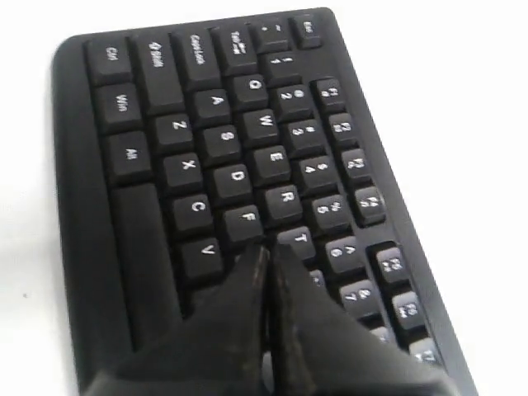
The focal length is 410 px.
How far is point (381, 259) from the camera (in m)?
0.173
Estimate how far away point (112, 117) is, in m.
0.172
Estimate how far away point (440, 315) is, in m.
0.172
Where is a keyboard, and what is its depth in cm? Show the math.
Location: (211, 138)
Edges: (62, 239), (403, 201)
Size in pixels = sqrt((403 - 62)^2 + (239 - 201)^2) = 343 px
Physical size ≈ 14.6 cm
Depth = focal length * physical size / size in pixels = 410 * 14.6 / 343 = 17.5 cm
